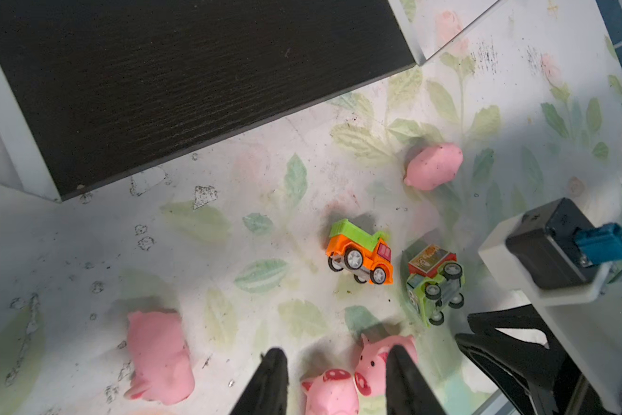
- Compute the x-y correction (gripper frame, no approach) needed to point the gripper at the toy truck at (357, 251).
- Right by 0.014 meters and down by 0.050 meters
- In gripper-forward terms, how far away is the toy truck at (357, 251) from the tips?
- 0.102 meters
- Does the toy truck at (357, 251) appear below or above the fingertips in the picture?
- Above
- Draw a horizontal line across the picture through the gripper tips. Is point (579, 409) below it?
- Yes
